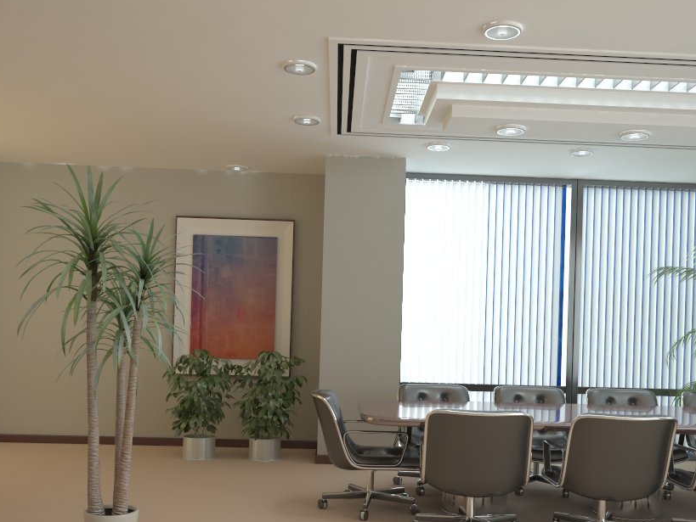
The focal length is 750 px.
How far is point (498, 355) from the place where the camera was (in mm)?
8122

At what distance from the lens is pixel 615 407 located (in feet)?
19.4

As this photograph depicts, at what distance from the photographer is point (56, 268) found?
27.2ft

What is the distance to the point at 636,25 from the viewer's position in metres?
4.23

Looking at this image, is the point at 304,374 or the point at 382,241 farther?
the point at 304,374

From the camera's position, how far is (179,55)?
4983 mm

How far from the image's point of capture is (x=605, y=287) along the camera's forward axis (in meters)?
8.21

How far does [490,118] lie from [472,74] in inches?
13.9

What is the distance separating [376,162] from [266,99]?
1.92m

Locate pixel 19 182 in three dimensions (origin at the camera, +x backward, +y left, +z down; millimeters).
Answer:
(-8373, 3568, -844)

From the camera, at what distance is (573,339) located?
804cm

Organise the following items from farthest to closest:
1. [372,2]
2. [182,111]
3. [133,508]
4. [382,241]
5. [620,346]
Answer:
1. [620,346]
2. [382,241]
3. [182,111]
4. [372,2]
5. [133,508]

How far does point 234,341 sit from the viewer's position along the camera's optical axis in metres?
8.20

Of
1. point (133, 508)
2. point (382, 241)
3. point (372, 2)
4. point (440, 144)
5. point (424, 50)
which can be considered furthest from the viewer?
point (382, 241)

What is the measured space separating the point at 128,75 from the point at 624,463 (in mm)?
4166

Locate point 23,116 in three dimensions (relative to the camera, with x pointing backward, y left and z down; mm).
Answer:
(-6554, 2734, -1205)

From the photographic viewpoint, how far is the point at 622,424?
429cm

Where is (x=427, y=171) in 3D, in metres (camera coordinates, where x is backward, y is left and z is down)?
(-8.11, -0.85, -0.95)

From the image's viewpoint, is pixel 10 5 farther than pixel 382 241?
No

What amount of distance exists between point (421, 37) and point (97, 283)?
2.35m

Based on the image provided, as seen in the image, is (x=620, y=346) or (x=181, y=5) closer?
(x=181, y=5)

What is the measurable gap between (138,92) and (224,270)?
2.85 m

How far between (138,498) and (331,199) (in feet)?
11.1
